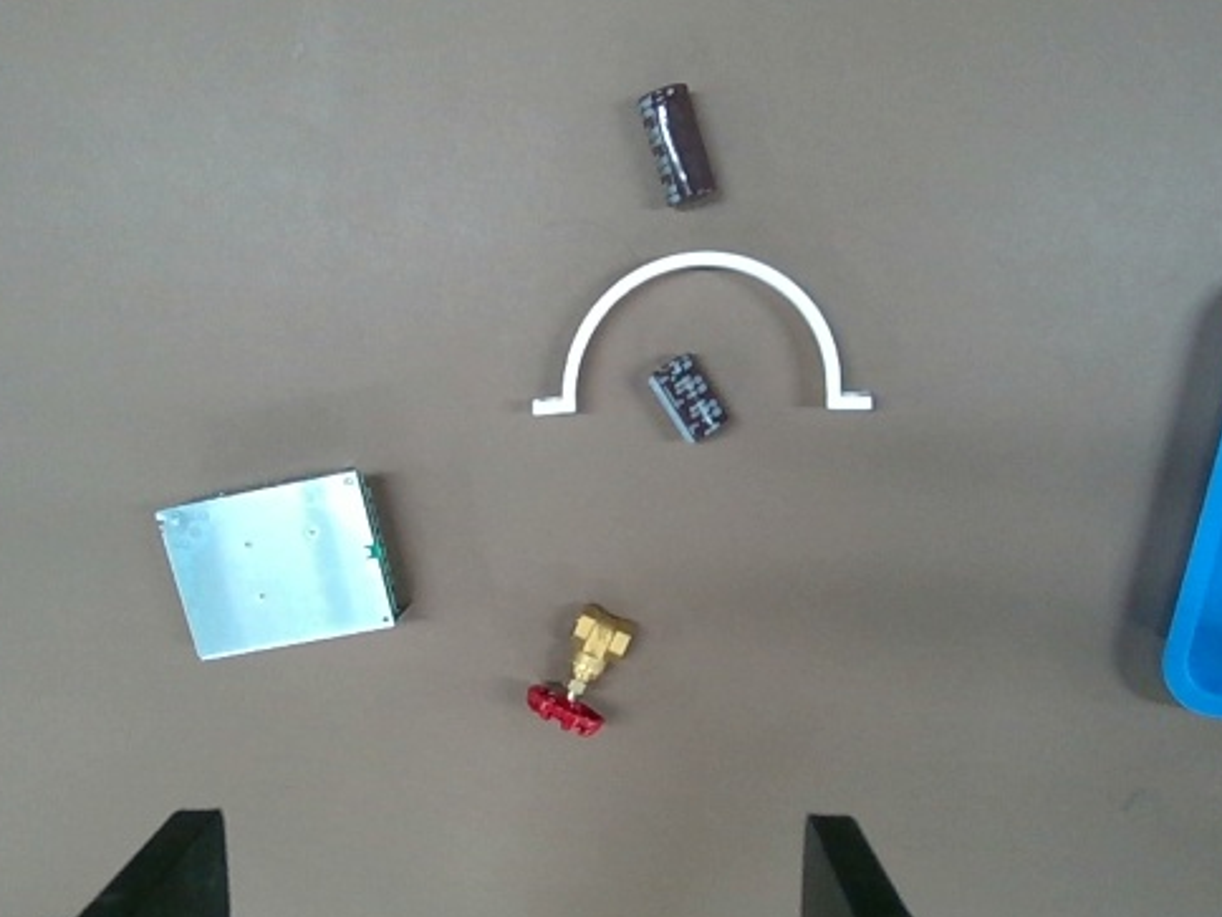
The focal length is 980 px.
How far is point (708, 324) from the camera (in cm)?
58.6
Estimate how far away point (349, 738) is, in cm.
65.7
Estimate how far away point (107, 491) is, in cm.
63.1
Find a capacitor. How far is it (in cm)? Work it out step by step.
Pixel: (675, 147)
Edge pixels: (660, 90), (695, 203)
Span in the image = sqrt((695 - 660)^2 + (203 - 90)^2) = 118 px
Actual span ≈ 6.4 cm
Depth = focal length * actual span / span in the image = 980 * 6.4 / 118 = 53.2 cm
